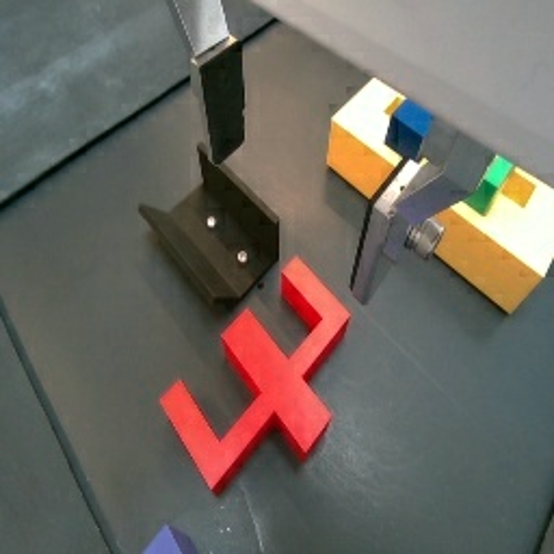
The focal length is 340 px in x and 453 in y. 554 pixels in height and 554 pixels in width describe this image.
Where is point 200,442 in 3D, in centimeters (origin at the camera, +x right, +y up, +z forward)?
(-5.4, -9.4, 25.5)

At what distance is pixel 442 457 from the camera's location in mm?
277

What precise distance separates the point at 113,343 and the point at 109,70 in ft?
0.94

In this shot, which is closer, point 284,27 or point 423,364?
point 423,364

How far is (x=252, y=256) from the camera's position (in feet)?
1.17

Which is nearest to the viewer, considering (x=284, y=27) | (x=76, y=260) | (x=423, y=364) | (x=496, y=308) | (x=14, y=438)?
(x=14, y=438)

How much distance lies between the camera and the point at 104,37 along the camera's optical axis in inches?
17.30

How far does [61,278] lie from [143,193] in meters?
0.11

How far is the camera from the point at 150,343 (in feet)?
1.06

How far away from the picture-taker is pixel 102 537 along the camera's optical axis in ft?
0.82

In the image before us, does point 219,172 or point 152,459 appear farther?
point 219,172

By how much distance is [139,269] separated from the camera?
358 millimetres

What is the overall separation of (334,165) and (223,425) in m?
0.26

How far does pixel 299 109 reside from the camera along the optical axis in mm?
468

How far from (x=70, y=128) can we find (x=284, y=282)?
1.046ft

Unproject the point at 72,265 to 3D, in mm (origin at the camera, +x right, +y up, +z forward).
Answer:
(-214, 9, 362)

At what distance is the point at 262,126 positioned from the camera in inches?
17.83

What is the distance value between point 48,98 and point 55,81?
1.8cm

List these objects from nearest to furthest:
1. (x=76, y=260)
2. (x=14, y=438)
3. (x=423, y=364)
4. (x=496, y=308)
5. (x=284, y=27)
(x=14, y=438) < (x=423, y=364) < (x=496, y=308) < (x=76, y=260) < (x=284, y=27)

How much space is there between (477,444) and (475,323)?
90mm

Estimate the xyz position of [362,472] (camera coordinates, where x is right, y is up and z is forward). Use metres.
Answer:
(0.074, -0.120, 0.273)

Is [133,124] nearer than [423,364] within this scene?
No

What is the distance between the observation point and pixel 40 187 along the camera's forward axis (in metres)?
0.41
